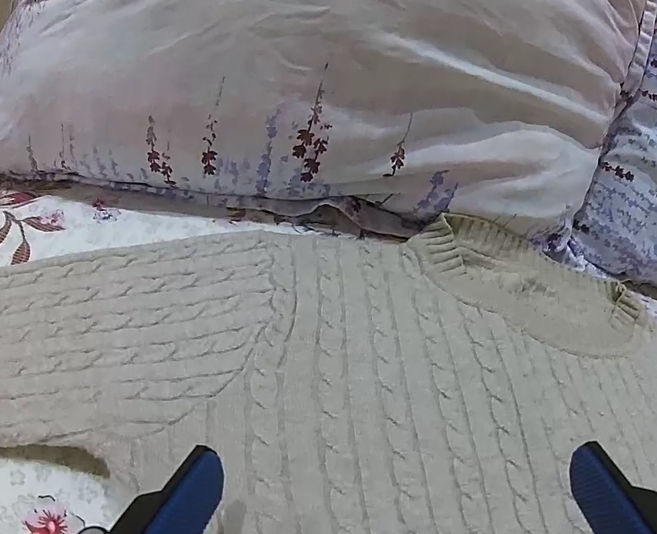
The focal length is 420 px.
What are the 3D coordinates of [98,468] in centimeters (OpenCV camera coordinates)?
(-9.7, 7.5, 13.8)

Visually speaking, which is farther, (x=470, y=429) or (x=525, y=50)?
(x=525, y=50)

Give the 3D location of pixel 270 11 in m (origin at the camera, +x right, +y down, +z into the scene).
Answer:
(-0.039, -0.148, 0.208)

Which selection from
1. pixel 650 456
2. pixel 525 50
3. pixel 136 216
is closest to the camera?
pixel 650 456

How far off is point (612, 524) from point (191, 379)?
166mm

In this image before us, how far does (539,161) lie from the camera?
0.271 metres

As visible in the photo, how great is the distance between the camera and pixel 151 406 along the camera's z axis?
15.7 cm

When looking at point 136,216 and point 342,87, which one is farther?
point 136,216

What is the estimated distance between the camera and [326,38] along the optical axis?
8.58 inches

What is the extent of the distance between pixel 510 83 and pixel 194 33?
20.0 centimetres

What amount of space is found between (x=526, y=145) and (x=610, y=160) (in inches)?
4.99

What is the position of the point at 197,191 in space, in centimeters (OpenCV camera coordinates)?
(-9.4, -5.6, 28.9)

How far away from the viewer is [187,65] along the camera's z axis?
0.223 m

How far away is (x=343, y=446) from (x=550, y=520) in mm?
102

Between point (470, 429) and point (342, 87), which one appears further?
point (342, 87)

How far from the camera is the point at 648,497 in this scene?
0.196 ft

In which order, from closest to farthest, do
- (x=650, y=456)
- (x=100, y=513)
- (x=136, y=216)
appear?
(x=100, y=513) → (x=650, y=456) → (x=136, y=216)

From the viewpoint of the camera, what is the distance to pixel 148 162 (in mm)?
265

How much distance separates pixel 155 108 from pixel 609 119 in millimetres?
346

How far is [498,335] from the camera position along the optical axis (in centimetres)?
23.5

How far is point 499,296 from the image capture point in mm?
264

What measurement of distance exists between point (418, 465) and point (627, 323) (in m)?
0.250

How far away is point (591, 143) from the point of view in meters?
0.291
